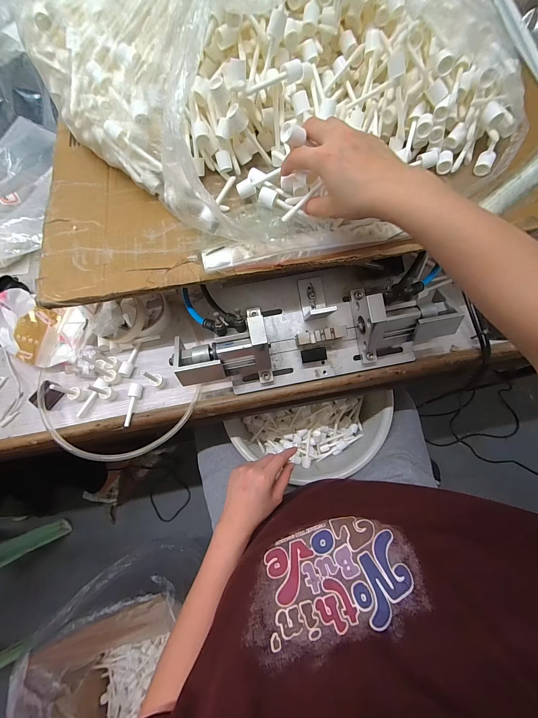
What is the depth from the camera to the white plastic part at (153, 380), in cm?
41.9
